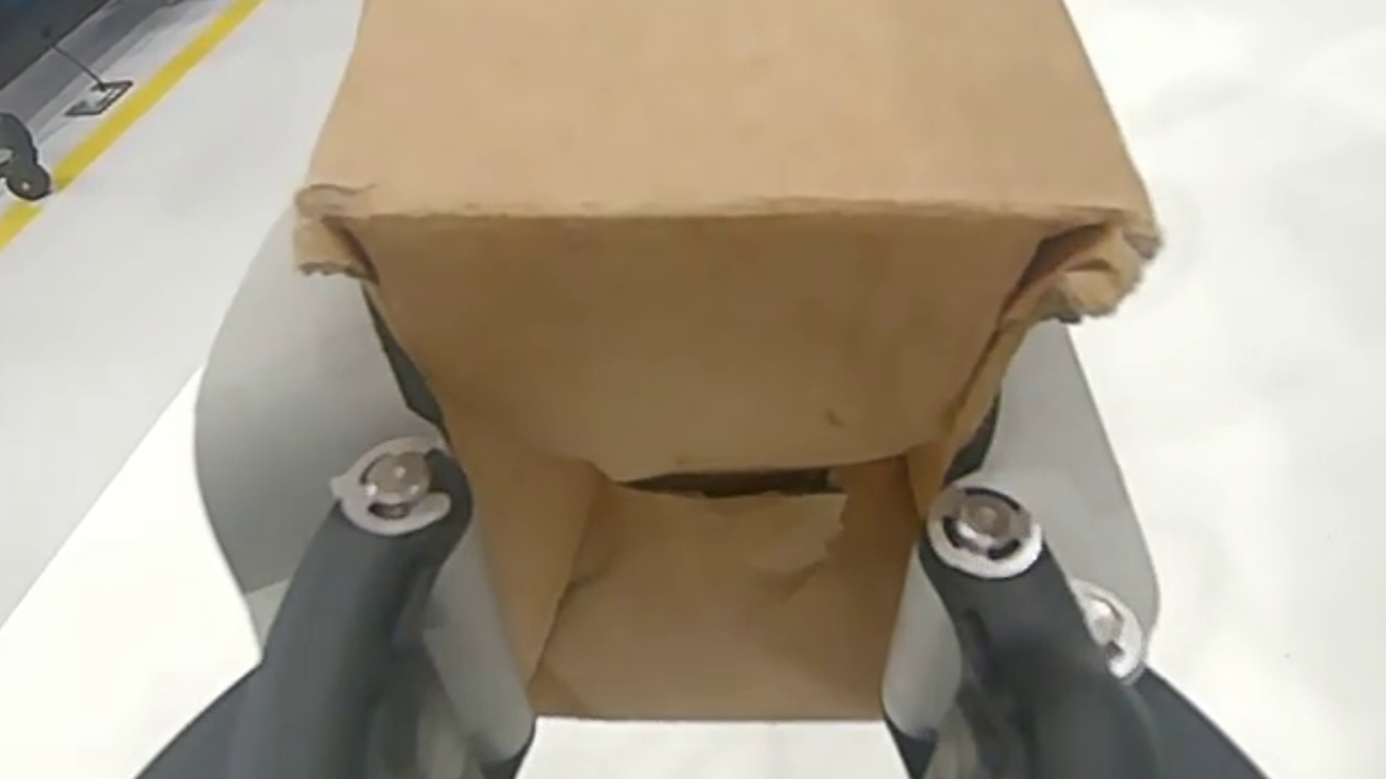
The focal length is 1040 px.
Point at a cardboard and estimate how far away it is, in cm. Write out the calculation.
Position in the image: (716, 144)
Endpoints: (300, 215), (1150, 215)
Size in pixels = 1150 − 300 = 850 px
Actual size ≈ 6.7 cm
Depth = focal length × actual size / size in pixels = 1040 × 6.7 / 850 = 8.2 cm
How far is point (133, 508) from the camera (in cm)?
41.6
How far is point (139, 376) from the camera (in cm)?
147.7
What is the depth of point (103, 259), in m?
1.735
